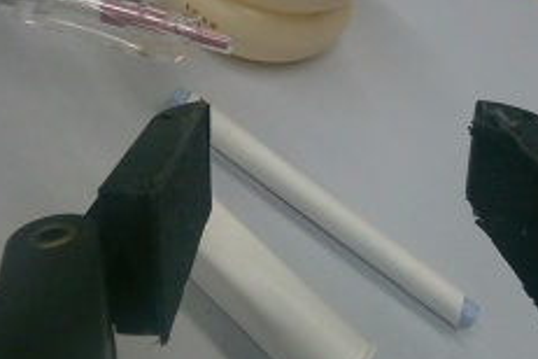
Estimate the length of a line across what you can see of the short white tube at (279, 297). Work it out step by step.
Actual size ≈ 2.3 cm
Edge pixels: (246, 334), (299, 277)
Size in pixels = √((299 - 246)² + (334 - 277)²) = 78 px
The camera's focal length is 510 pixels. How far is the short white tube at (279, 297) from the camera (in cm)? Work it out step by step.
Distance = focal length · actual size / size in pixels = 510 · 2.3 / 78 = 15.0 cm
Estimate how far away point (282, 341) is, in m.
0.150
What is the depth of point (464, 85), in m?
0.295
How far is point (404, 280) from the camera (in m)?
0.191
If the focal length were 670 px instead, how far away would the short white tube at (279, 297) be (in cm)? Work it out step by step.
Distance = focal length · actual size / size in pixels = 670 · 2.3 / 78 = 19.8 cm
